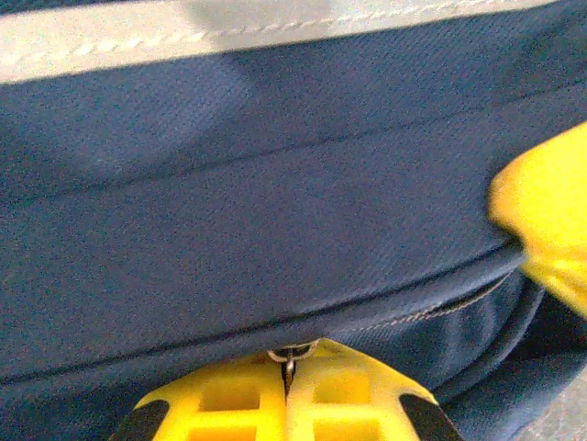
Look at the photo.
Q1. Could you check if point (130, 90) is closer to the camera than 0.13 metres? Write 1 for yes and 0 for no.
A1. 1

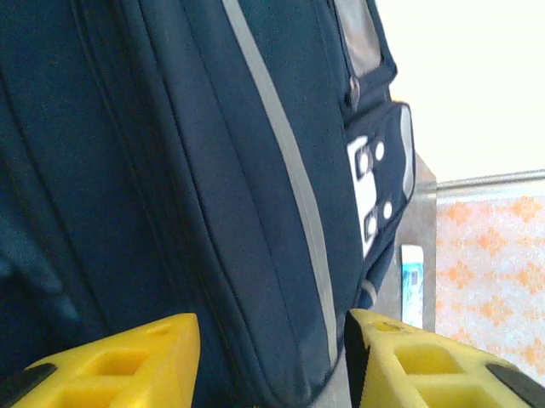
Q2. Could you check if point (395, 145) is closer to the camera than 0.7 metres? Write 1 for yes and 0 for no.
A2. 1

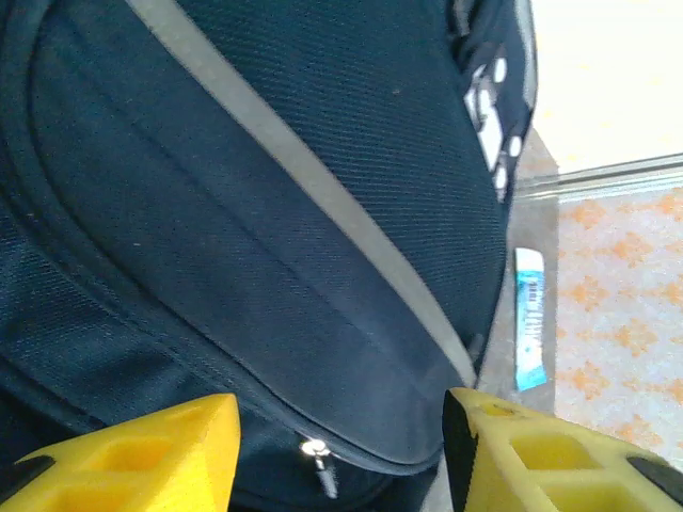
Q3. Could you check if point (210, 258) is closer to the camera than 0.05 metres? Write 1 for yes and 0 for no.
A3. 0

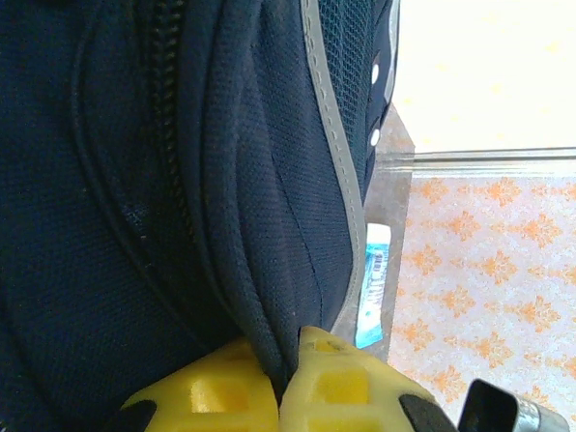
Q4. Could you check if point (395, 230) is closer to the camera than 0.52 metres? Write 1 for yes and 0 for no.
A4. 0

